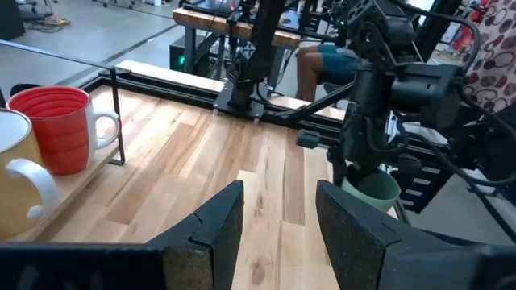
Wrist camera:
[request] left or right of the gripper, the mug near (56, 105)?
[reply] left
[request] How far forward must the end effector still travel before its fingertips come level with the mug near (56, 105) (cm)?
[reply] 26.4
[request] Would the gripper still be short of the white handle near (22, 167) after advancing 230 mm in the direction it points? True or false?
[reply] false
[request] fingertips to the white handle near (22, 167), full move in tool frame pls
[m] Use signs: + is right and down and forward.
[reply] -0.231, 0.045, 0.122
